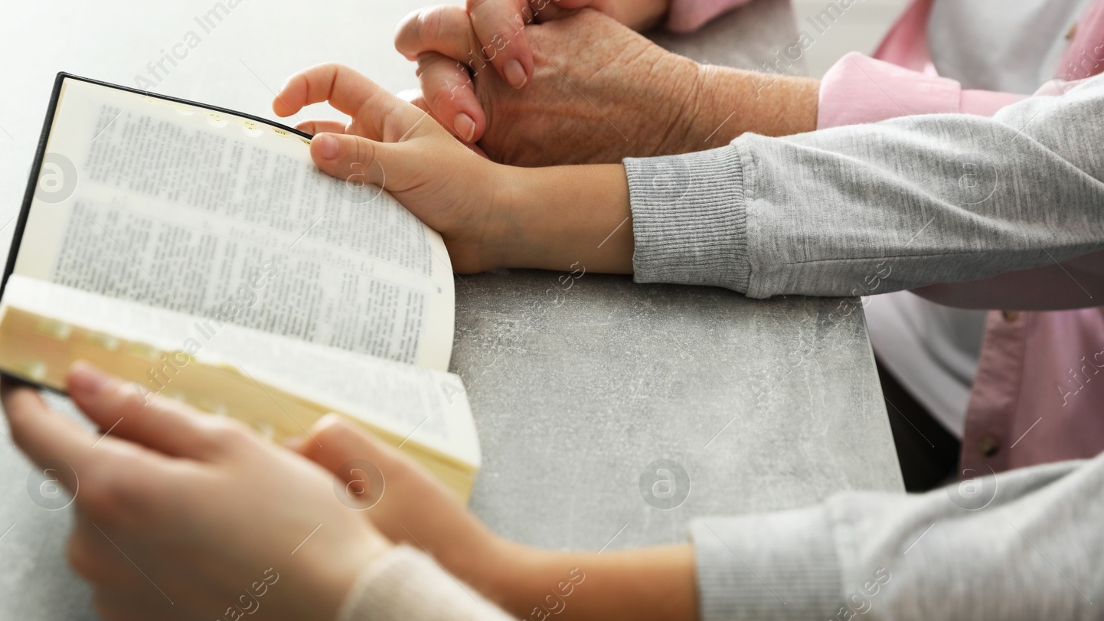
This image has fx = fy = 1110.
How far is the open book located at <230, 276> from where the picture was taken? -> It's 16.2 inches away.
